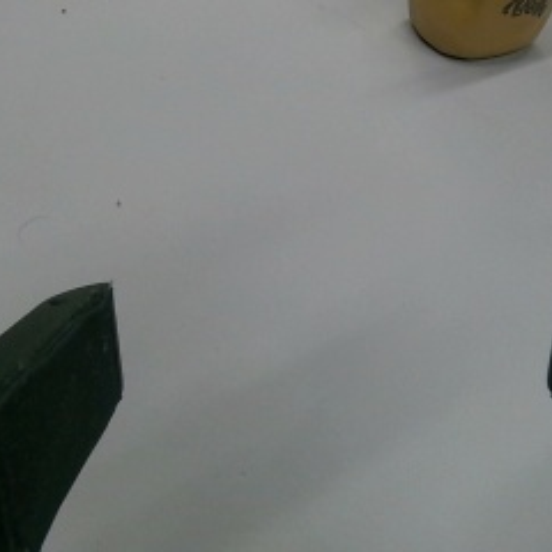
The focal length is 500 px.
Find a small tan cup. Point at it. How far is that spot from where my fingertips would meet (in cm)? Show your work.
Where the fingertips would meet: pixel (328, 304), depth ≈ 11.2 cm
Small tan cup: pixel (477, 28), depth ≈ 28.0 cm
Forward = object depth - fingertip depth = 28.0 - 11.2 = 16.8 cm
Right of the fingertips ≈ 10.1 cm
Down from the fingertips ≈ -14.6 cm
Total distance = sqrt(forward^2 + right^2 + down^2) = sqrt(16.8^2 + 10.1^2 + (-14.6)^2) = 24.4 cm
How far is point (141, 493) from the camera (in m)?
0.149
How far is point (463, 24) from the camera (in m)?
0.281
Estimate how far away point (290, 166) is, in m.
0.236
